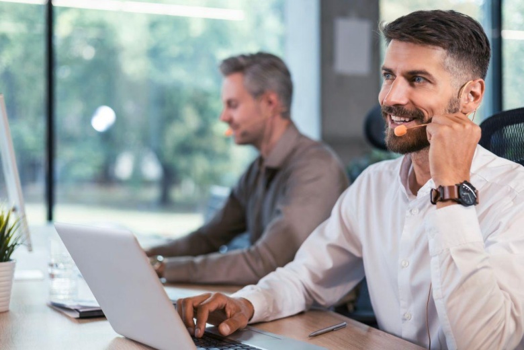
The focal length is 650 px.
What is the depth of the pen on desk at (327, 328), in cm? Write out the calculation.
Opposite edges: (308, 336), (347, 324)
True size ≈ 8.4 cm
Size in the image = √((347 - 308)² + (336 - 324)²) = 41 px
Distance from the camera = focal length · true size / size in the image = 650 · 8.4 / 41 = 133.2 cm
